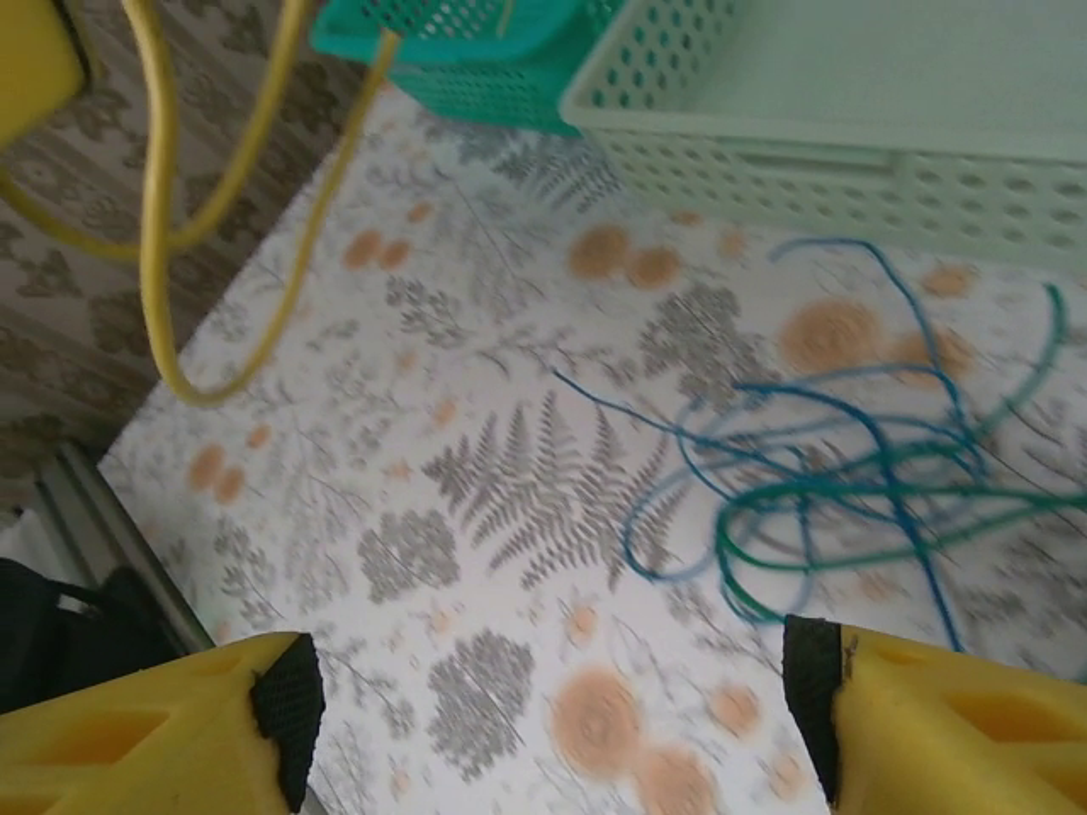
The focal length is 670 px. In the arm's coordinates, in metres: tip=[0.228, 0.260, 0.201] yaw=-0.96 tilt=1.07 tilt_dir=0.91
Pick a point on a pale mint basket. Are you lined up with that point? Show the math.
Pale mint basket: pixel (741, 126)
Going straight down, the gripper lands at: (803, 748)
Offset right in the image ≈ 0.037 m (measured parallel to the ground, though from here the point appears left of the landing spot)
Offset up in the image ≈ 0.217 m
Image right, in the arm's axes = (cos(yaw), sin(yaw)) = (cos(-0.96), sin(-0.96)) = (0.574, -0.819)
Image up, in the arm's axes = (-sin(yaw), cos(yaw)) = (0.819, 0.574)
Move = offset right * image right + offset up * image up = 0.037 * (0.574, -0.819) + 0.217 * (0.819, 0.574) = (0.199, 0.094) m
Goal = tip + move = (0.228, 0.260) + (0.199, 0.094) = (0.427, 0.354) m
Distance to move = sqrt(0.199^2 + 0.094^2) = 0.220 m
Lined up (within 0.02 m)? 0.220 >= 0.02, so no
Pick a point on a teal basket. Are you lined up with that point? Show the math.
Teal basket: pixel (530, 72)
Going straight down, the gripper lands at: (803, 748)
Offset right in the image ≈ -0.060 m
Offset up in the image ≈ 0.331 m
Image right, in the arm's axes = (cos(yaw), sin(yaw)) = (cos(-0.96), sin(-0.96)) = (0.574, -0.819)
Image up, in the arm's axes = (-sin(yaw), cos(yaw)) = (0.819, 0.574)
Move = offset right * image right + offset up * image up = -0.060 * (0.574, -0.819) + 0.331 * (0.819, 0.574) = (0.237, 0.239) m
Goal = tip + move = (0.228, 0.260) + (0.237, 0.239) = (0.465, 0.499) m
Distance to move = sqrt(0.237^2 + 0.239^2) = 0.337 m
Lined up (within 0.02 m)? 0.337 >= 0.02, so no
